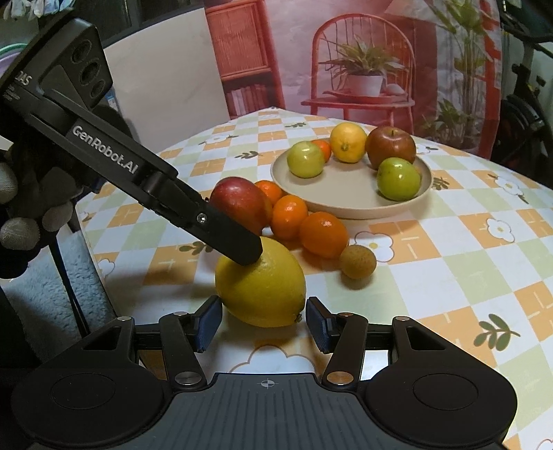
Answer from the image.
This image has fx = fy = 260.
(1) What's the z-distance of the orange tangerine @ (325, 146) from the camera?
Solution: 32.5 cm
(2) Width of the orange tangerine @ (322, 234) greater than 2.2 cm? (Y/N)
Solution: Y
